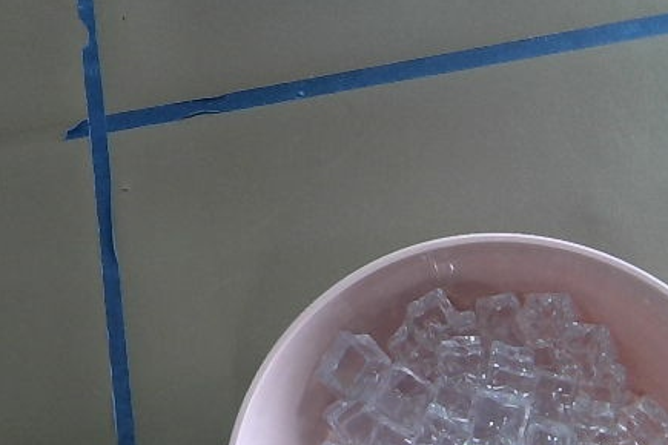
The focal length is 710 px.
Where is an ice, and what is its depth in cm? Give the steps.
Position in the image: (353, 361)
Edges: (333, 390), (371, 338)
Span in pixels = sqrt((371 - 333)^2 + (390 - 338)^2) = 64 px
Actual span: about 2.9 cm
Distance = focal length * actual span / span in pixels = 710 * 2.9 / 64 = 32.2 cm
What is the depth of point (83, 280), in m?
0.38
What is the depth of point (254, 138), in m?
0.38
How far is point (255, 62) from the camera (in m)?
0.38
